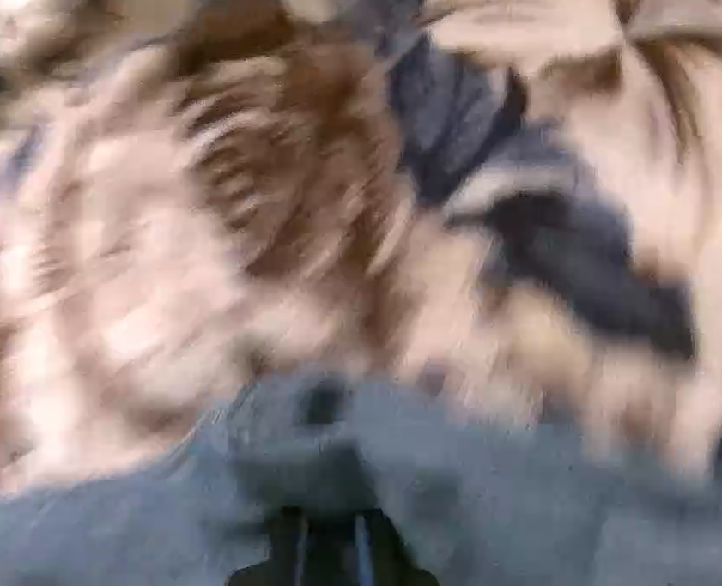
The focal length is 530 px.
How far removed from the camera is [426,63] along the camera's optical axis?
19.3 cm

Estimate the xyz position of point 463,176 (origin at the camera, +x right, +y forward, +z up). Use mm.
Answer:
(37, 184, 43)

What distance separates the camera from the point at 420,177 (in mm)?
188

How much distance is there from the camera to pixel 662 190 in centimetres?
16.7

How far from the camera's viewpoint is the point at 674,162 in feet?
0.55

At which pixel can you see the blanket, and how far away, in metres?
[676, 106], 0.169 metres

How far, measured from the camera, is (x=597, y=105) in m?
0.18

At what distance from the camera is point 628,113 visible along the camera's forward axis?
0.17 meters

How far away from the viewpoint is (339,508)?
0.352ft

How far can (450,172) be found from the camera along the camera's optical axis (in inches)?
7.31

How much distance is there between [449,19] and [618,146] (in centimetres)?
8.4

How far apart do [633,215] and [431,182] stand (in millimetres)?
75

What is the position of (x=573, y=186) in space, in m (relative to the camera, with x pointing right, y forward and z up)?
(0.076, 0.175, 0.041)

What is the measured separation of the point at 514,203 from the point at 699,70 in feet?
0.35
